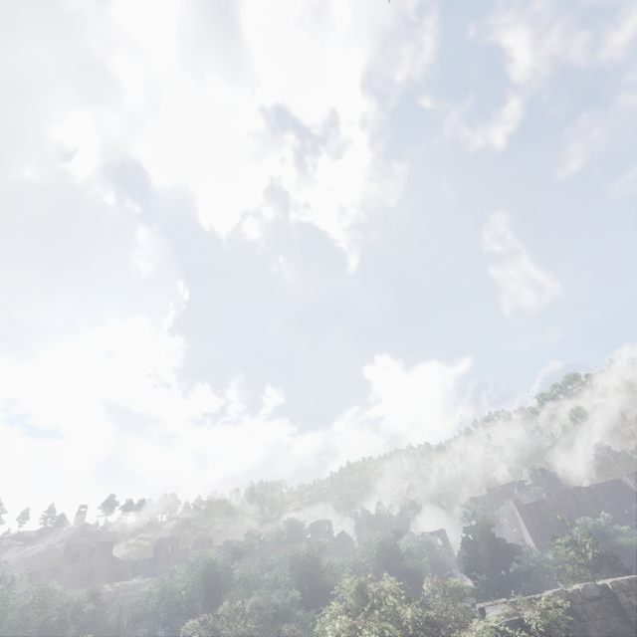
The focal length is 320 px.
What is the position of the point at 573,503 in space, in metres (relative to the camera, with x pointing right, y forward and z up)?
(40.45, 50.47, -29.26)

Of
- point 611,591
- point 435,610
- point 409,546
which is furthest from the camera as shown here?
point 409,546

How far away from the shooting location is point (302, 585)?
1469 inches

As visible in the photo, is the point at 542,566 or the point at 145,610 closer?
the point at 145,610

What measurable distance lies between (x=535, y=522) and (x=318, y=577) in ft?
123

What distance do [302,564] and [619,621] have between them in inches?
1411

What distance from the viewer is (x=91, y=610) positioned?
28.3 m

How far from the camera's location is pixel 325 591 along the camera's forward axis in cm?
3644

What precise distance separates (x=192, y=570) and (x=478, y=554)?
87.2ft

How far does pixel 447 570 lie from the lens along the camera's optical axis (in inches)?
2328

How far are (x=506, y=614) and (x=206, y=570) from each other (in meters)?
31.7

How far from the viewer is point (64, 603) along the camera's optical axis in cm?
2528

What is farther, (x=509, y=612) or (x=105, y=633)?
(x=105, y=633)

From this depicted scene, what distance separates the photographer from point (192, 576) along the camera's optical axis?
3098 cm

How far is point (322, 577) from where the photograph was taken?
3731 cm

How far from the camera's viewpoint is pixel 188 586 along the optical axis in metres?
30.5

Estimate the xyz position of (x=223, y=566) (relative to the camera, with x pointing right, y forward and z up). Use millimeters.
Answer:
(-9522, 31906, -24877)

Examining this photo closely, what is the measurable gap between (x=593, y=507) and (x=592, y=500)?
3.49 ft

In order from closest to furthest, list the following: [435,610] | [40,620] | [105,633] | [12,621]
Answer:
[435,610]
[12,621]
[40,620]
[105,633]

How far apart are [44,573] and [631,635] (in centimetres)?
11754

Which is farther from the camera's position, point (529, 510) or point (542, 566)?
point (529, 510)

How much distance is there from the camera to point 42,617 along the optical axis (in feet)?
76.5

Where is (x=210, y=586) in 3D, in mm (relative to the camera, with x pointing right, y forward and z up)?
(-10426, 30750, -25897)
